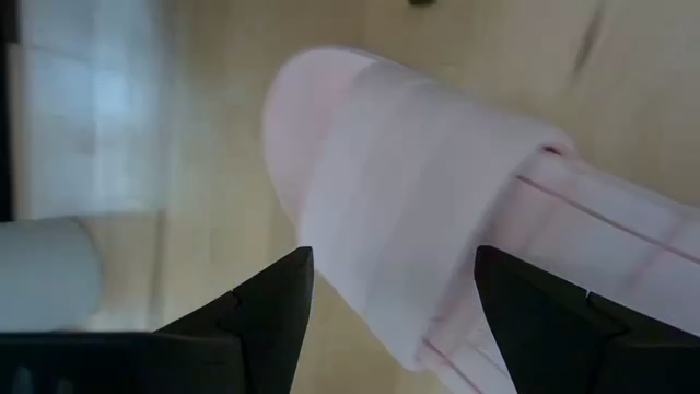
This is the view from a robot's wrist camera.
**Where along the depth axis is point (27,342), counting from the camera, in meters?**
The range from the camera to point (27,342) is 0.034 m.

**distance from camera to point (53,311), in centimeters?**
The distance from the camera to point (53,311) is 27.3 cm.

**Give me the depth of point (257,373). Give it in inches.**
Point (257,373) sits 2.9 in from the camera.

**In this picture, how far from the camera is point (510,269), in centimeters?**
In camera coordinates, point (510,269) has a depth of 8.5 cm.

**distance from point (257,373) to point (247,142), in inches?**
The Euclidean distance from point (257,373) to point (247,142) measures 7.0 in.

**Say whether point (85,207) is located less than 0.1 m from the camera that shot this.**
no

